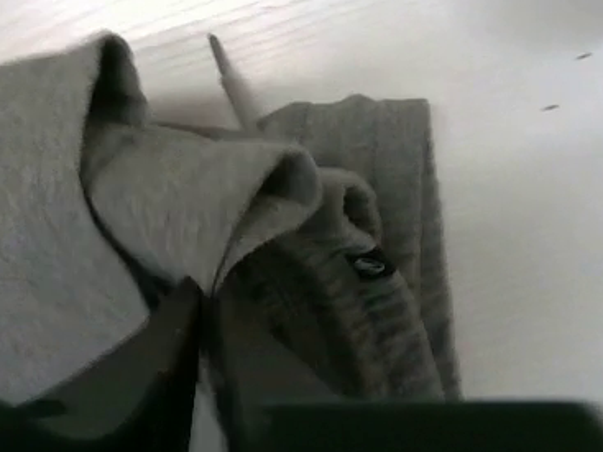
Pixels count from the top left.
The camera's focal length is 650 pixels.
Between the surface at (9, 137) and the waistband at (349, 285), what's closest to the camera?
The surface at (9, 137).

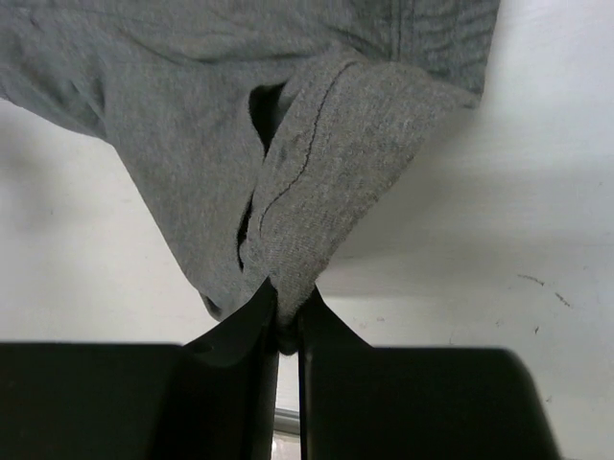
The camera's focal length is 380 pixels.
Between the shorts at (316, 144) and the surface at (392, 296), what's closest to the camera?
The shorts at (316, 144).

